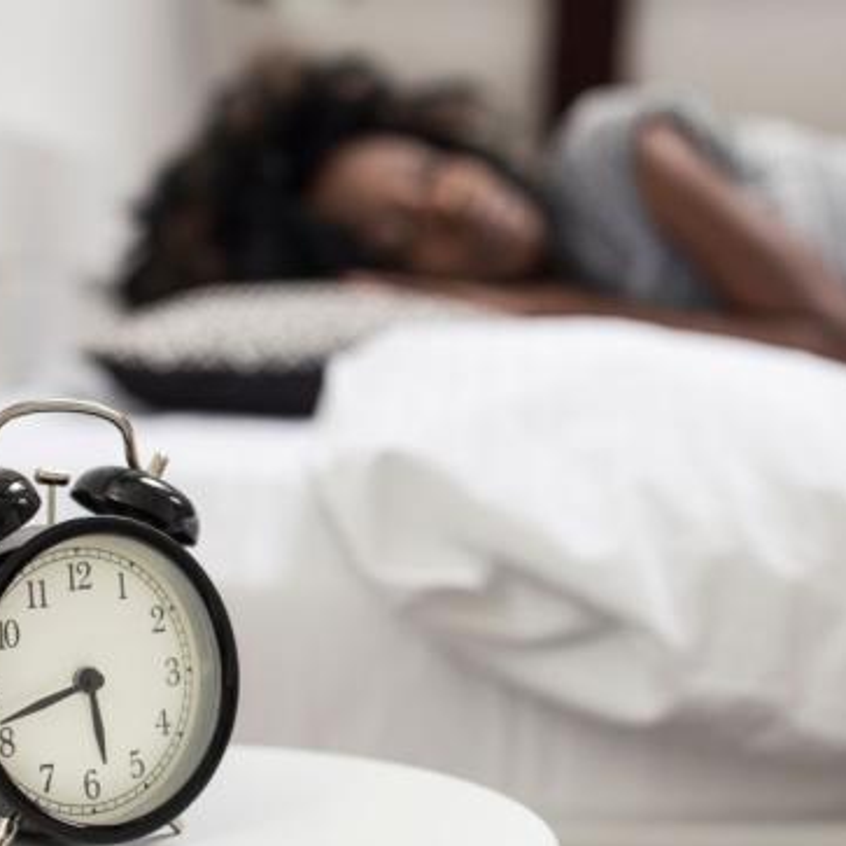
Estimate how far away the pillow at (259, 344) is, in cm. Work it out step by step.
Endpoints: (127, 314), (479, 314)
True size ≈ 28.7 cm
Apparent size = 479 − 127 = 352 px
Focal length ≈ 1510 px
Distance from the camera = focal length × true size ÷ apparent size = 1510 × 28.7 ÷ 352 = 123.1 cm
